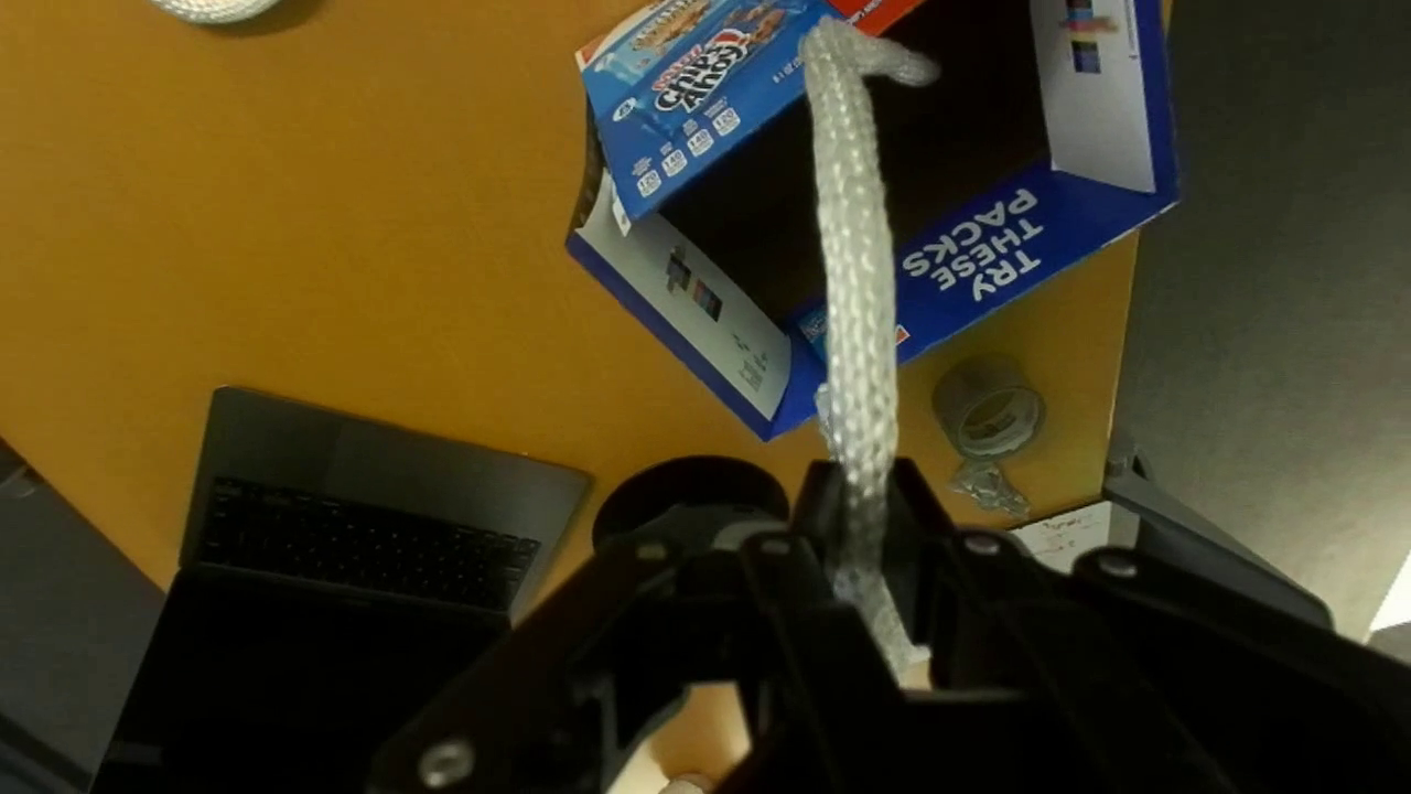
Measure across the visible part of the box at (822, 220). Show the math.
True span ≈ 27.6 cm
Endpoints: (574, 220), (1148, 220)
Span in pixels = 1148 - 574 = 574 px
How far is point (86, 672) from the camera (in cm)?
255.9
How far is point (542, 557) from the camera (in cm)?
79.9
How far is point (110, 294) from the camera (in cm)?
56.3
